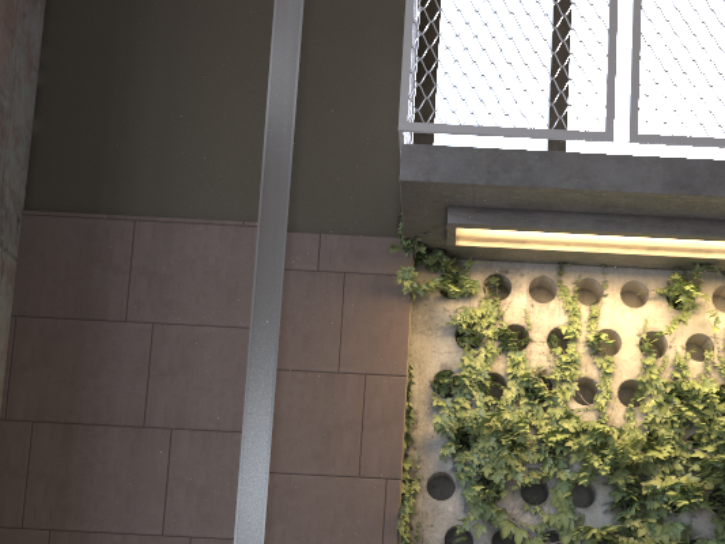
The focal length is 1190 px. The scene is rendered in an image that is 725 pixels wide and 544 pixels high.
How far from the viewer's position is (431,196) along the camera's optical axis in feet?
17.2

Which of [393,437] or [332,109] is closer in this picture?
[393,437]

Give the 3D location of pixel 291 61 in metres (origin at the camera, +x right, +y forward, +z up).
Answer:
(-0.15, 2.68, 0.44)

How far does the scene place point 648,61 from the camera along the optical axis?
6.32 m

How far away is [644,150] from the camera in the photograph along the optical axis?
6.18m

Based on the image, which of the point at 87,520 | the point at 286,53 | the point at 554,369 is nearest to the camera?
the point at 286,53

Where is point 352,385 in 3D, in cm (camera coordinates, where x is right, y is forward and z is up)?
(-5, 573, -54)

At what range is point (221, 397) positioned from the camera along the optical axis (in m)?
5.63

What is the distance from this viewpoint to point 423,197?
528 centimetres

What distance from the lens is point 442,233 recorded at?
224 inches

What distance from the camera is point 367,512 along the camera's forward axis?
5543 millimetres

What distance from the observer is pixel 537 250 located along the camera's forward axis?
5832 millimetres

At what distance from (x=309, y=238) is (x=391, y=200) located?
446 mm

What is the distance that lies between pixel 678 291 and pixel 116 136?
9.28 feet

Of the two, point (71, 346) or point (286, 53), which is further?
point (71, 346)

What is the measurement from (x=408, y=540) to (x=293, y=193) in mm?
1806

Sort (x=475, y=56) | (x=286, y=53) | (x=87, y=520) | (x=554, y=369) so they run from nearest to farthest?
(x=286, y=53) < (x=87, y=520) < (x=554, y=369) < (x=475, y=56)

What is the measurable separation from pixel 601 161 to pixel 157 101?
2274mm

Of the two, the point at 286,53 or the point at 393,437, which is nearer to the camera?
the point at 286,53

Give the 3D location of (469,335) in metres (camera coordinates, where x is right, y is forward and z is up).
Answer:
(0.53, 5.94, -0.31)

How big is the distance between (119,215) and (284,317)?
36.5 inches

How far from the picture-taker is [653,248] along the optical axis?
5.65 m

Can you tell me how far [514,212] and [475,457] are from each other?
121 centimetres
